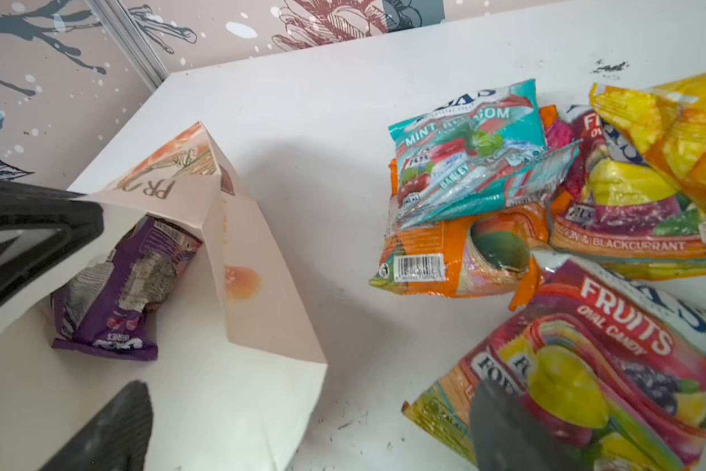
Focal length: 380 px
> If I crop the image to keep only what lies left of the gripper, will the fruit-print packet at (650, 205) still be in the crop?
No.
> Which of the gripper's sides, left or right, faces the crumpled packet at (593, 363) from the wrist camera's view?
Right.
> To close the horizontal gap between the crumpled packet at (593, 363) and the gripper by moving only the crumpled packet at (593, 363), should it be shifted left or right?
Left.
